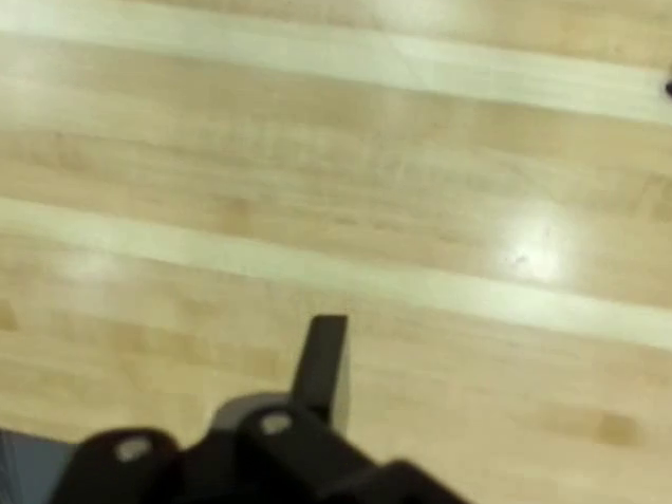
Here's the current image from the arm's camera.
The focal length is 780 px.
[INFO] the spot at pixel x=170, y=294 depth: 504 mm
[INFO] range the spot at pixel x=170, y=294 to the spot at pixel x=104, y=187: 77 mm
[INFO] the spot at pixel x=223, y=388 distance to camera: 530 mm
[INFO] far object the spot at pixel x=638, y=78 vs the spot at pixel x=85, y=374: The spot at pixel x=85, y=374
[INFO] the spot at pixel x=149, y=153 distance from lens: 461 mm
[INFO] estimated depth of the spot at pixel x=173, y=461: 107 mm
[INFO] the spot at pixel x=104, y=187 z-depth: 481 mm
